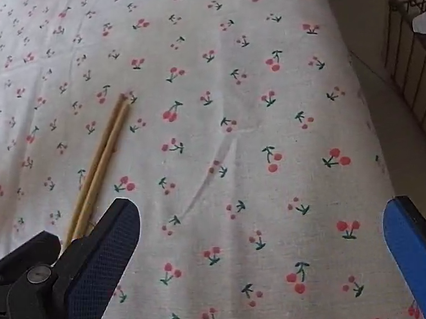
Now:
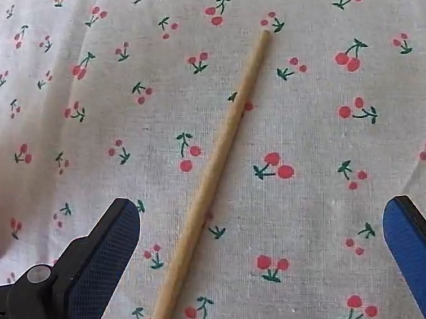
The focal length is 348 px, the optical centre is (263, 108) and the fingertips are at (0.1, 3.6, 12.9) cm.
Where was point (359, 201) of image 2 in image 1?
[170, 201]
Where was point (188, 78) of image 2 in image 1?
[85, 137]
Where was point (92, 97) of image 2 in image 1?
[36, 153]
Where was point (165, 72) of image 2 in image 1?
[74, 135]
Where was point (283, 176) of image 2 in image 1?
[129, 189]
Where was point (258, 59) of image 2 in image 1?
[120, 122]
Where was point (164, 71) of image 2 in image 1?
[73, 134]
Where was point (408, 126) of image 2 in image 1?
[204, 152]
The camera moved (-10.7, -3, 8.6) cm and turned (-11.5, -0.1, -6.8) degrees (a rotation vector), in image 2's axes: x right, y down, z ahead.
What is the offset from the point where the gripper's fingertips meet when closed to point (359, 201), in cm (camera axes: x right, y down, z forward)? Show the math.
Same point in image 1: (170, 201)
Lens distortion: small
Without the rotation = (170, 201) rotated by (11.5, 0.1, 6.8) degrees = (167, 118)
Parallax in x = 167 − 359 = -192 px
Pixels from centre = 167 − 263 = -96 px
Depth = (focal length × move right − pixels from centre × move ahead) / parallax = (348 × (-10.7) − (-96) × 8.6) / (-192) = (-3723.6 − (-825.6)) / (-192) = -2898 / (-192) = 15.1 cm
Right of the camera ≈ 4.4 cm
Down from the camera ≈ 4.2 cm
From the fingertips = (right, down, depth) − fingertips = (4.4, 4.2, 15.1) − (0.1, 3.6, 12.9) = (4.3, 0.6, 2.2) cm
Would closing now pinch that exact spot? no
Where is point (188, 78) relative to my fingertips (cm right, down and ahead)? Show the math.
Same point in image 1: (85, 137)
Lens distortion: too large to triangulate
Depth ≈ 17.1 cm
Right of the camera = (x − centre x) × depth / focal length = (188 − 263) × 17.1 / 348 = -3.7 cm
Down from the camera = (y − centre y) × depth / focal length = (78 − 108) × 17.1 / 348 = -1.5 cm
From the fingertips = (right, down, depth) − fingertips = (-3.7, -1.5, 17.1) − (0.1, 3.6, 12.9) = (-3.8, -5.1, 4.2) cm
Would closing now pinch that exact spot? no
